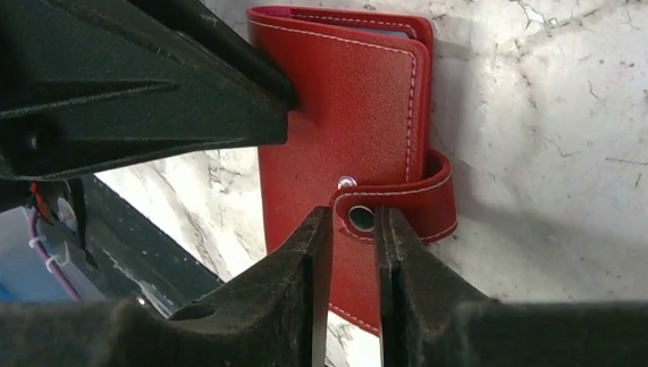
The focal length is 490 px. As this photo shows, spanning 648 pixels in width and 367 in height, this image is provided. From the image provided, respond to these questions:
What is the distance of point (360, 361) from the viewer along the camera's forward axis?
22.8 centimetres

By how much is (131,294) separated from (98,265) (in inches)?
1.93

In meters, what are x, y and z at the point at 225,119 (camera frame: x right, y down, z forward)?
(-0.029, -0.020, 0.153)

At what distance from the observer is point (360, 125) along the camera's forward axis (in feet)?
0.492

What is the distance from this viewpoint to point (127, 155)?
0.517ft

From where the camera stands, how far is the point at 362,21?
154 millimetres

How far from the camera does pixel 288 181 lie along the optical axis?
18.8cm

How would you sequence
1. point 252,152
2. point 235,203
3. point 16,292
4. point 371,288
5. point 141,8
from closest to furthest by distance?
point 141,8
point 371,288
point 252,152
point 235,203
point 16,292

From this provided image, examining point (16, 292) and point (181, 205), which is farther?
point (16, 292)

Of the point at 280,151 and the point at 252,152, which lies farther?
the point at 252,152

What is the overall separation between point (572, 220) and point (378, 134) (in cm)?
6.1

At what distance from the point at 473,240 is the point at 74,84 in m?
0.128

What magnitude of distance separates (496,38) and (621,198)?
0.176 feet

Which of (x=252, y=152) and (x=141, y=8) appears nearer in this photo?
(x=141, y=8)

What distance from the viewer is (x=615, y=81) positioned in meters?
0.111

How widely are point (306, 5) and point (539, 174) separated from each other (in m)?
0.098

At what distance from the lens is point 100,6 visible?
12.7 cm

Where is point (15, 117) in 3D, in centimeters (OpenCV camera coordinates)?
(-8.6, -1.9, 14.6)

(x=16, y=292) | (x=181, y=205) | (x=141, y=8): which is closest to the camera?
(x=141, y=8)

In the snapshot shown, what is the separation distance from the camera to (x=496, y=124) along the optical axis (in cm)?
13.8

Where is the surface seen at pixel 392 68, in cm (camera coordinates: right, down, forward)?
(1.9, -3.2, 13.3)

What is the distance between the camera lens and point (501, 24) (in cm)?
12.6

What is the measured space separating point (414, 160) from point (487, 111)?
2.6 centimetres
